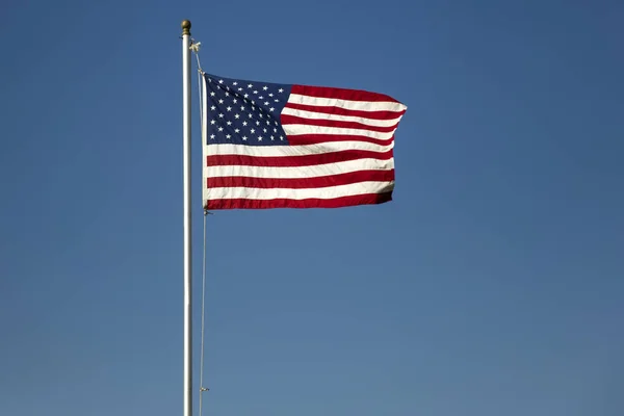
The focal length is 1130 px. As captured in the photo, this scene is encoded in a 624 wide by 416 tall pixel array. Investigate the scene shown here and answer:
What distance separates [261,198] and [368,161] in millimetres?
3123

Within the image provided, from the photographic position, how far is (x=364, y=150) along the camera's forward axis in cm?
2833

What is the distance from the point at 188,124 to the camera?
2531 cm

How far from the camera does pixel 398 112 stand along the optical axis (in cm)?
2906

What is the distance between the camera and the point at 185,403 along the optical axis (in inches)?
951

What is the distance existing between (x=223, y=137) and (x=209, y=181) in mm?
1224

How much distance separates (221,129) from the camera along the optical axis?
27.0m

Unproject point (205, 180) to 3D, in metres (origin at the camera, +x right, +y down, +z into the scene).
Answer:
(-2.49, -0.64, 26.38)

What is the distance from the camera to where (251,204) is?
26672 millimetres

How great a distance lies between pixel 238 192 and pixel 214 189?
59 centimetres

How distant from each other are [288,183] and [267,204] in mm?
777

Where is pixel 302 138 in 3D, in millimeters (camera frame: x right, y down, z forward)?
(-244, -1707, 27906)

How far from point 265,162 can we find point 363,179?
102 inches

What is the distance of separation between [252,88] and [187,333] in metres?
6.71

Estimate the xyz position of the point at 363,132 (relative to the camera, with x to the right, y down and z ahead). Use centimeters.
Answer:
(130, -191, 2861)

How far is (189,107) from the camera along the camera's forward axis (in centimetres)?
2562

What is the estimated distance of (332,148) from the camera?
28.1 m

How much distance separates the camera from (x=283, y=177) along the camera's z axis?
89.1 ft
